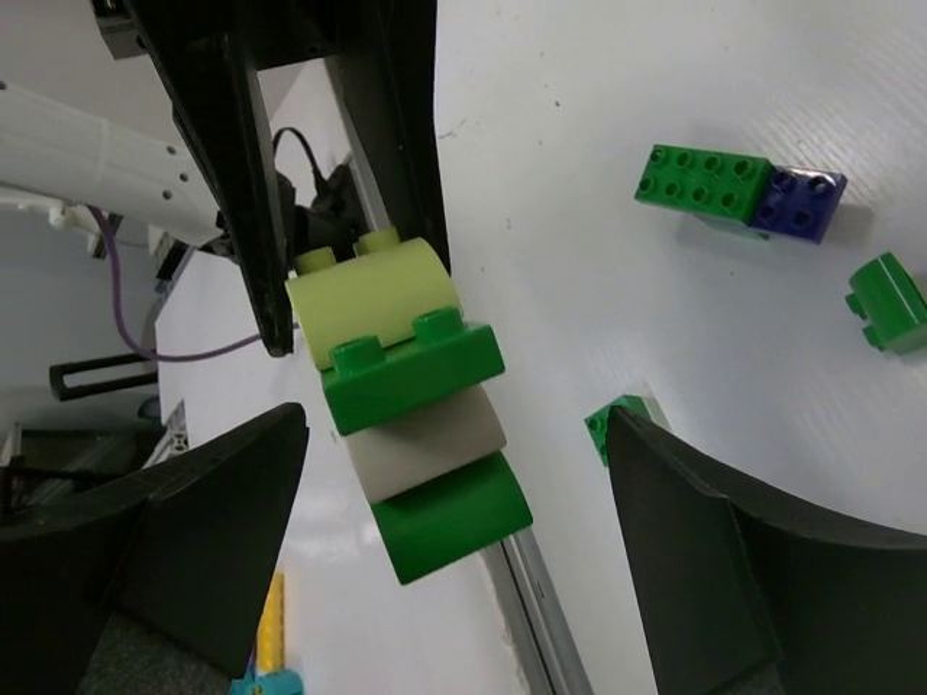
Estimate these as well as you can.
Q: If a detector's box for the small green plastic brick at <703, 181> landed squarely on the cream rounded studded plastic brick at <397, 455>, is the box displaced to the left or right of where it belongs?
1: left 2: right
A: 1
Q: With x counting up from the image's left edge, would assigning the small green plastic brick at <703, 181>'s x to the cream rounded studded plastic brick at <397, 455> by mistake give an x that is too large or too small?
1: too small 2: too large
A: 2
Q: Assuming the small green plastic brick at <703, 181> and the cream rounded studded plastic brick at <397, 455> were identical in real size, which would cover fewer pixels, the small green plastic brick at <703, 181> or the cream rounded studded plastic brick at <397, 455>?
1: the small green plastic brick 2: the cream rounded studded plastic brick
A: 1
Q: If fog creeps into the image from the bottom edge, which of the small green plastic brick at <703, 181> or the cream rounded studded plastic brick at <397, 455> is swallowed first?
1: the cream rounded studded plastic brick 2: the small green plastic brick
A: 1
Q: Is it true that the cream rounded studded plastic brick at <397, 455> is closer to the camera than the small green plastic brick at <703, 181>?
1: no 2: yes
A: 2
